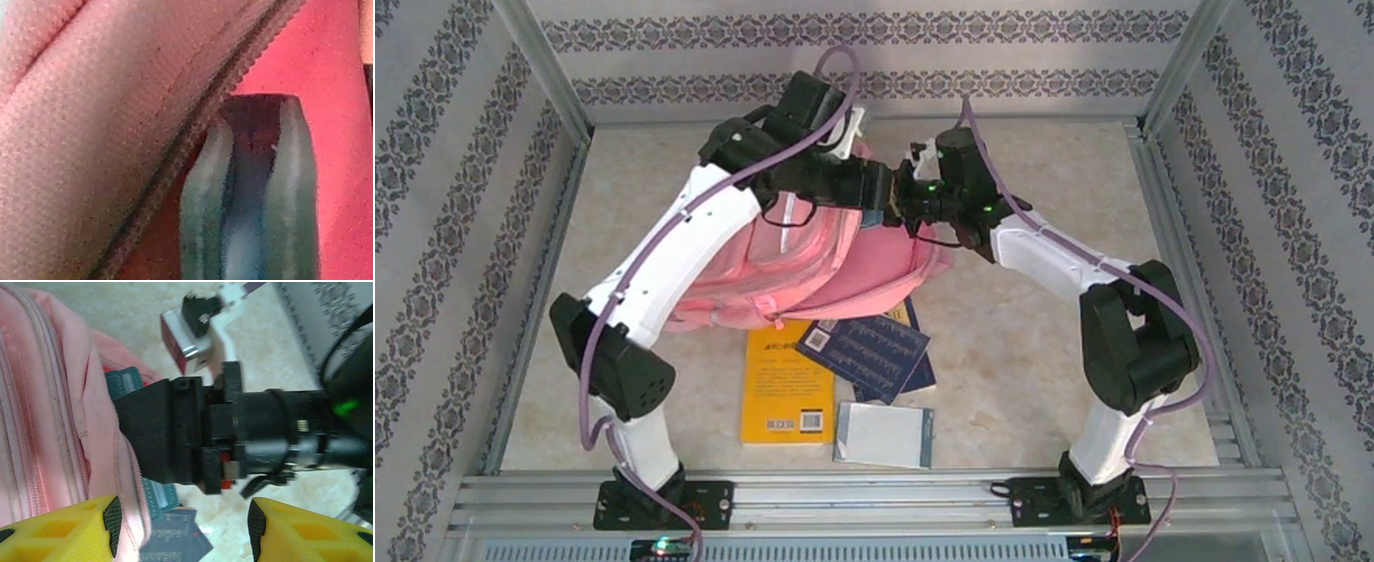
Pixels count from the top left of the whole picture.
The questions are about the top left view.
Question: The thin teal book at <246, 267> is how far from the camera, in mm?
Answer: Maybe 57mm.

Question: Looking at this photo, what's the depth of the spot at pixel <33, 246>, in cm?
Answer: Approximately 6.9cm.

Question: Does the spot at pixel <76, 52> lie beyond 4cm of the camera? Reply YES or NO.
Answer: YES

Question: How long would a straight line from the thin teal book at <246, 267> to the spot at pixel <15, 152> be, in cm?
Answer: They're about 3.1cm apart.

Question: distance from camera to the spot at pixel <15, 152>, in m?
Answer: Estimated at 0.069m.

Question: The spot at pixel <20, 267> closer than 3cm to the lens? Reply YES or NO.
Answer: NO

